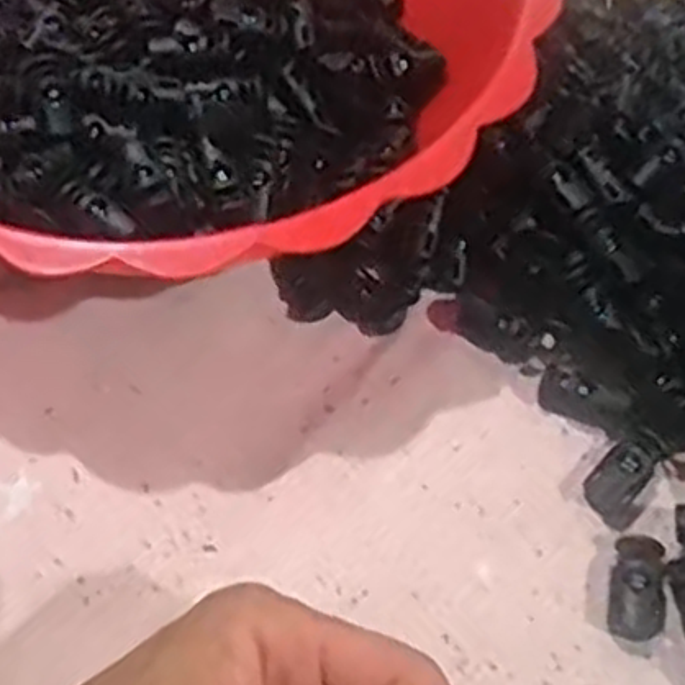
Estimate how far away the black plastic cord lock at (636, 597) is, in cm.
29.7
